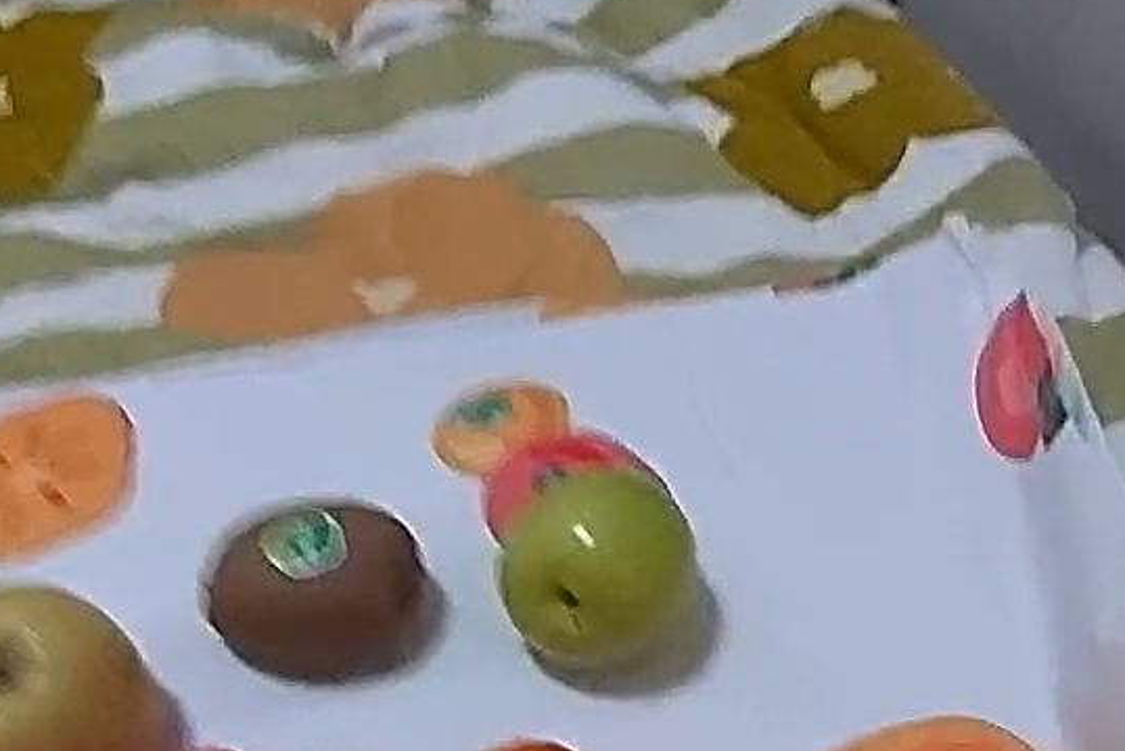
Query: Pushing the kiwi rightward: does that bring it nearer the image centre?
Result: Yes.
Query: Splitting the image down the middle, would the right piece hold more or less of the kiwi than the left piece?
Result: Less.
